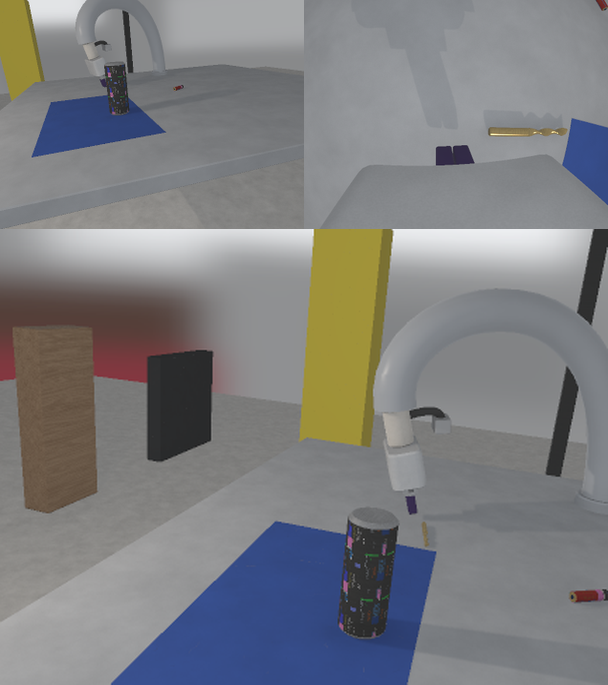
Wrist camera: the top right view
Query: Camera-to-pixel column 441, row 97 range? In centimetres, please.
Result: 15.1 centimeters or so.
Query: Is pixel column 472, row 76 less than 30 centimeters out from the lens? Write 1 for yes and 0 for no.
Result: 1
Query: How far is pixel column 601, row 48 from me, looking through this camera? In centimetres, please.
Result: Estimated at 16.2 centimeters.
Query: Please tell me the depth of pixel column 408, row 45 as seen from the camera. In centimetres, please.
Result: Looks like 15.0 centimeters.
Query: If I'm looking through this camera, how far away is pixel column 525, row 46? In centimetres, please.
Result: I'd say 15.6 centimeters.
